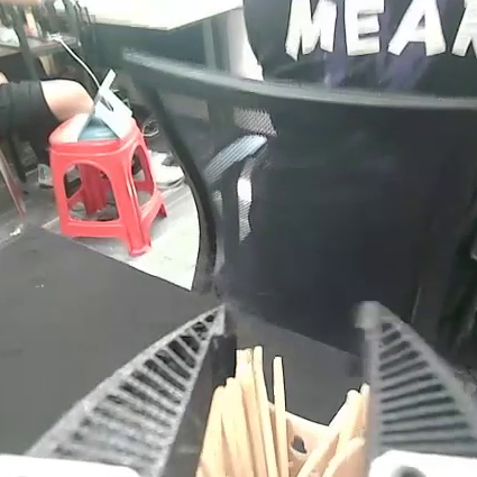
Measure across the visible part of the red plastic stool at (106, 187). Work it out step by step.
Real size ≈ 29.2 cm
Edge pixels: (55, 195), (153, 180)
Size in pixels = √((153 − 55)² + (195 − 180)²) = 99 px
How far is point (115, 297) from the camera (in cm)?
56.1
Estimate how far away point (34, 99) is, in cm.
139.1
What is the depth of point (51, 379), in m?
0.478
